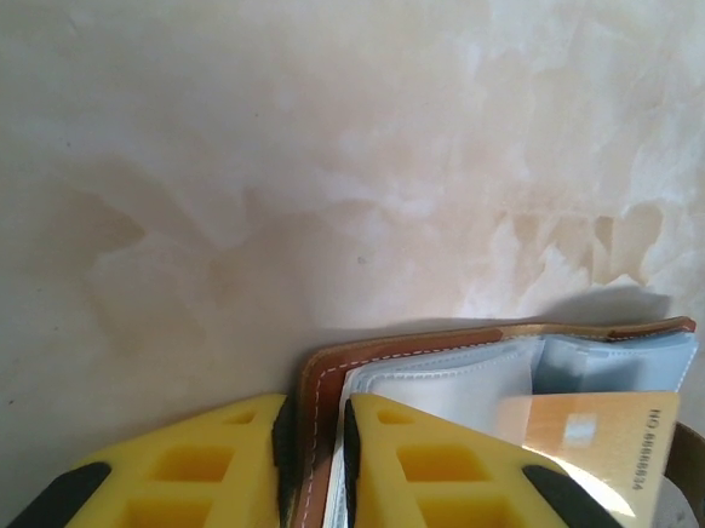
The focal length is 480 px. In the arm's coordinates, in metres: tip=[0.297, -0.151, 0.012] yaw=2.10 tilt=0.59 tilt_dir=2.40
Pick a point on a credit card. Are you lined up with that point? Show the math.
Credit card: at (597, 431)
Where the gripper would land: (314, 415)
Offset right in the picture ≈ 0.077 m
Offset up in the picture ≈ -0.024 m
Picture right, in the arm's axes = (cos(yaw), sin(yaw)) = (cos(2.10), sin(2.10)) = (-0.505, 0.863)
Picture up, in the arm's axes = (-sin(yaw), cos(yaw)) = (-0.863, -0.505)
Move = offset right · picture right + offset up · picture up = 0.077 · (-0.505, 0.863) + (-0.024) · (-0.863, -0.505) = (-0.018, 0.079) m
Target = tip + move = (0.297, -0.151) + (-0.018, 0.079) = (0.279, -0.072) m
Distance to move = √((-0.018)² + 0.079²) = 0.081 m
Lined up (within 0.02 m)? 0.081 ≥ 0.02, so no
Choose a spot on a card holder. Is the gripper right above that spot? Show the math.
Card holder: at (416, 353)
Where the gripper would land: (314, 415)
Offset right in the picture ≈ 0.023 m
Offset up in the picture ≈ 0.008 m
Picture right, in the arm's axes = (cos(yaw), sin(yaw)) = (cos(2.10), sin(2.10)) = (-0.505, 0.863)
Picture up, in the arm's axes = (-sin(yaw), cos(yaw)) = (-0.863, -0.505)
Move = offset right · picture right + offset up · picture up = 0.023 · (-0.505, 0.863) + 0.008 · (-0.863, -0.505) = (-0.019, 0.016) m
Target = tip + move = (0.297, -0.151) + (-0.019, 0.016) = (0.278, -0.135) m
Distance to move = √((-0.019)² + 0.016²) = 0.025 m
Lined up (within 0.02 m)? 0.025 ≥ 0.02, so no
